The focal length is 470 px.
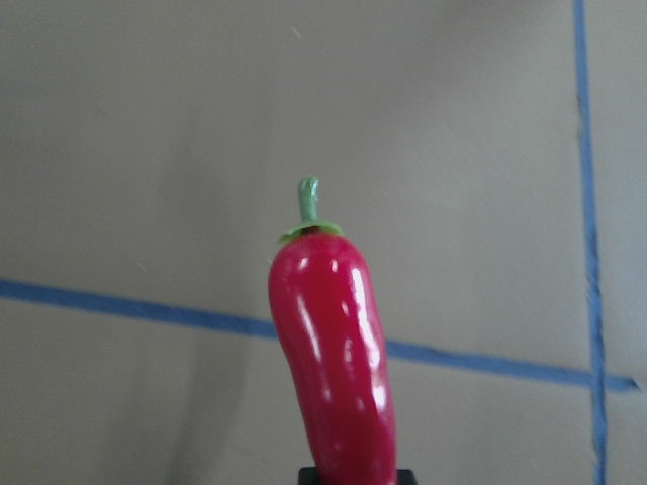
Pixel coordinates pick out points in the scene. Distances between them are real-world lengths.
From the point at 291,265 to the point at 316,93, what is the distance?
221 millimetres

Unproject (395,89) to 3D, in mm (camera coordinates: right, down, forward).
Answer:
(53, -114, 344)

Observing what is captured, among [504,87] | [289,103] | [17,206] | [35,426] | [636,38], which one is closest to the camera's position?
[35,426]

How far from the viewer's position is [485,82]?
1.179ft

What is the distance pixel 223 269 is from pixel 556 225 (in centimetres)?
23.2

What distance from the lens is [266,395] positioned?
0.270m

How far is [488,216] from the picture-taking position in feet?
1.072

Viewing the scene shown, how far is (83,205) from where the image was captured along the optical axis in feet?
0.916

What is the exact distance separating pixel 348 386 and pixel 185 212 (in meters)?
0.191

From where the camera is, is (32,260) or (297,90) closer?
(32,260)

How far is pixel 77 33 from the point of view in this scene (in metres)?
0.303

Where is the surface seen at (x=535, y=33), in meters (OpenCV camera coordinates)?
(0.171, -0.172, 0.380)

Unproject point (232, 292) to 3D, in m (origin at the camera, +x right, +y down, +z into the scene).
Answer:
(-0.055, 0.028, 0.283)

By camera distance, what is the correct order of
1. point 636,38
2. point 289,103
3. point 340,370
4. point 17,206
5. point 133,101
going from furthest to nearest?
point 636,38 → point 289,103 → point 133,101 → point 17,206 → point 340,370

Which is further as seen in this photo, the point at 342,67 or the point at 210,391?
the point at 342,67

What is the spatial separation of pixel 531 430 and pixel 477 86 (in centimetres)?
24.5

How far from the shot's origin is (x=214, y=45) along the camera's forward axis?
32.3 cm

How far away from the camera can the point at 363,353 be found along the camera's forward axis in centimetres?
13.8

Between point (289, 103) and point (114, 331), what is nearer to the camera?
point (114, 331)

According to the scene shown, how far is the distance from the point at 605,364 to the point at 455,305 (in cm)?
10.8

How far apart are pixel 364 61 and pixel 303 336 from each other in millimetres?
266

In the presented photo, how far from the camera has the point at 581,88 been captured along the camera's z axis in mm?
371

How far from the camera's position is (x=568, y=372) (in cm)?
30.4
